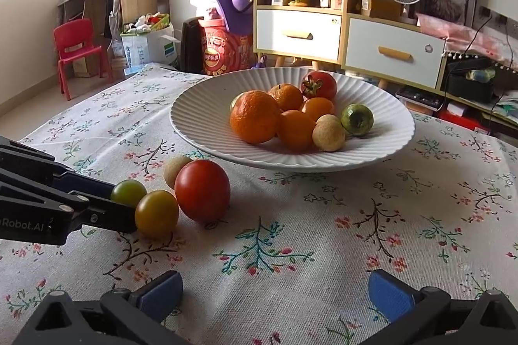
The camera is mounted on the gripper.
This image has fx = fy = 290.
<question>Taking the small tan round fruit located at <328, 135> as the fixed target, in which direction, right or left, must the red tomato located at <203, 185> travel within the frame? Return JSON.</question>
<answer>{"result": "right"}</answer>
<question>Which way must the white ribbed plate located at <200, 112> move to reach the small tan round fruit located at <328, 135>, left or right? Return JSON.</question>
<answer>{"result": "right"}</answer>
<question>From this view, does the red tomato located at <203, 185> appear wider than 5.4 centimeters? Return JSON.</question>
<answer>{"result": false}</answer>
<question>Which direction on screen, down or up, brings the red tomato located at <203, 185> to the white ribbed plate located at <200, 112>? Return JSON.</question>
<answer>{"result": "up"}</answer>
